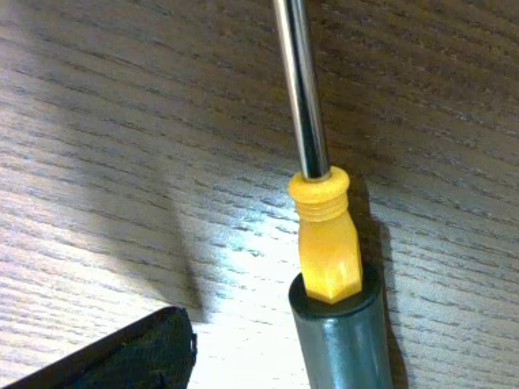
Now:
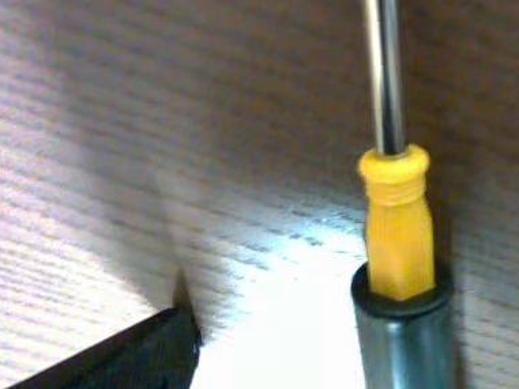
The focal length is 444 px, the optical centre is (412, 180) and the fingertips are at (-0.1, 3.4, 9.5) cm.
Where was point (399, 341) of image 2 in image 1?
[334, 338]
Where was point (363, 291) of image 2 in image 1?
[298, 297]
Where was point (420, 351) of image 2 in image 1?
[354, 346]
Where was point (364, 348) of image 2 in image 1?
[303, 347]
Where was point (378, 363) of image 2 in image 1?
[316, 360]
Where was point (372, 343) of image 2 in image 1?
[310, 342]
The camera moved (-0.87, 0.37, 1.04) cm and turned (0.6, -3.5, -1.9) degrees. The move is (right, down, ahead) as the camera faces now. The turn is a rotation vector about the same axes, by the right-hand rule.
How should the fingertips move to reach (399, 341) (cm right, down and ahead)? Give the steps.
Match in image 1: (334, 338)
Lens distortion: small
Corrected for the turn = (334, 338) rotated by (-0.6, 3.5, 1.9) degrees = (356, 340)
Parallax in x = 356 - 399 = -43 px
Pixels from centre = 356 - 412 = -56 px
Depth = (focal length × move right - pixels from centre × move ahead) / parallax = (444 × (-0.87) - (-56) × 1.04) / (-43) = (-386.28 - (-58.24)) / (-43) = -328.04 / (-43) = 7.6 cm
Right of the camera = (x - centre x) × depth / focal length = (399 - 412) × 7.6 / 444 = -0.2 cm
Down from the camera = (y - centre y) × depth / focal length = (341 - 180) × 7.6 / 444 = 2.8 cm
From the fingertips = (right, down, depth) - fingertips = (-0.2, 2.8, 7.6) - (-0.1, 3.4, 9.5) = (-0.1, -0.6, -1.9) cm
Would closing now pinch that exact spot? maybe
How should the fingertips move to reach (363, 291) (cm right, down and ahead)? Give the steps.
Match in image 1: (298, 297)
Lens distortion: small
Corrected for the turn = (298, 297) rotated by (-0.6, 3.5, 1.9) degrees = (322, 297)
Parallax in x = 322 - 363 = -41 px
Pixels from centre = 322 - 412 = -90 px
Depth = (focal length × move right - pixels from centre × move ahead) / parallax = (444 × (-0.87) - (-90) × 1.04) / (-41) = (-386.28 - (-93.6)) / (-41) = -292.68 / (-41) = 7.1 cm
Right of the camera = (x - centre x) × depth / focal length = (363 - 412) × 7.1 / 444 = -0.8 cm
Down from the camera = (y - centre y) × depth / focal length = (291 - 180) × 7.1 / 444 = 1.8 cm
From the fingertips = (right, down, depth) - fingertips = (-0.8, 1.8, 7.1) - (-0.1, 3.4, 9.5) = (-0.7, -1.6, -2.4) cm
Would closing now pinch that exact spot? no
